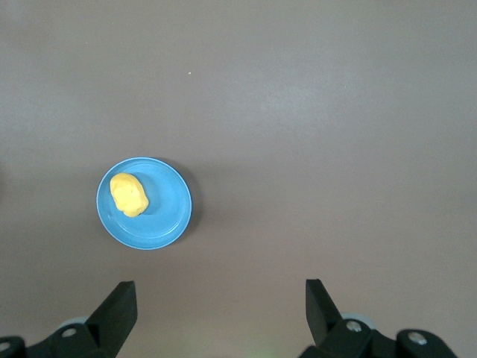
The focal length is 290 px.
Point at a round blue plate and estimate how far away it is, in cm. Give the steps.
Position in the image: (162, 223)
Edges: (97, 203), (191, 203)
Size in the image = 191 - 97 = 94 px
True size: about 19.5 cm
Depth = focal length * true size / size in the image = 290 * 19.5 / 94 = 60.2 cm
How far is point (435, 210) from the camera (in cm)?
62.5
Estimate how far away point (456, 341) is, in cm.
68.3
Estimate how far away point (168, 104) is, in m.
0.585
